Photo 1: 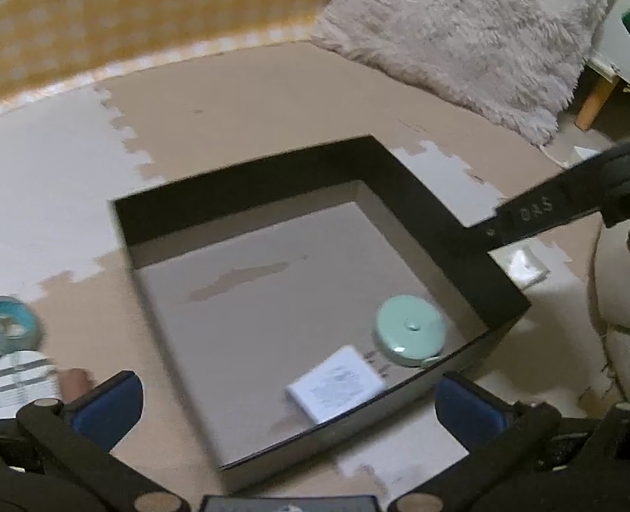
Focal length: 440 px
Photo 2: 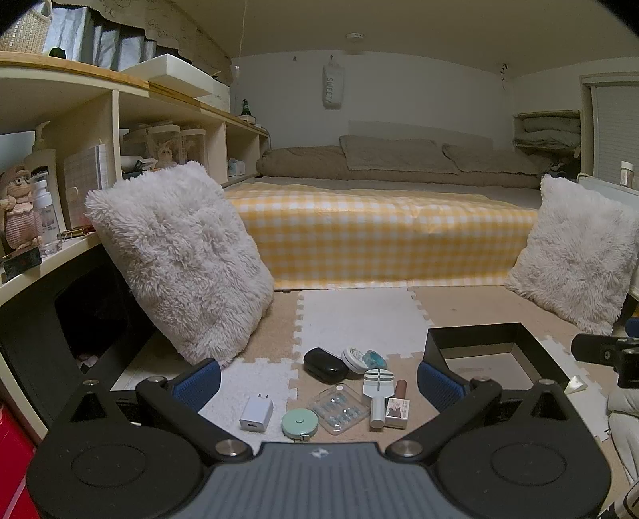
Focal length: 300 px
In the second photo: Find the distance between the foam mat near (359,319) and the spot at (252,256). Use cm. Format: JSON {"answer_cm": 26.9}
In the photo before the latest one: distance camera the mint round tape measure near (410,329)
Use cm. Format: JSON {"answer_cm": 28.6}
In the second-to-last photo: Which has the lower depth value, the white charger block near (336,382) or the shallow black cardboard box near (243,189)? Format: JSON {"answer": "white charger block"}
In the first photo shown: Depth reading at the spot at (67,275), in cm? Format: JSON {"answer_cm": 29.2}
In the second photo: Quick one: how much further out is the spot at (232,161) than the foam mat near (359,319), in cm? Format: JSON {"answer_cm": 80.1}
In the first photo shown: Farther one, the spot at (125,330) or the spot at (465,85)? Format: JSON {"answer": "spot at (465,85)"}
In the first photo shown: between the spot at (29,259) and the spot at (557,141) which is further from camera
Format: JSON {"answer": "spot at (557,141)"}
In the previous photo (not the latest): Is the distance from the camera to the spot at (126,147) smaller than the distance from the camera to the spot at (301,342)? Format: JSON {"answer": false}
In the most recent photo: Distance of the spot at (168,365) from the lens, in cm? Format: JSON {"answer_cm": 50.0}
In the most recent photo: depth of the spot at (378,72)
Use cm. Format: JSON {"answer_cm": 170.4}
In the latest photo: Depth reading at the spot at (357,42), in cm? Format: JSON {"answer_cm": 148.9}
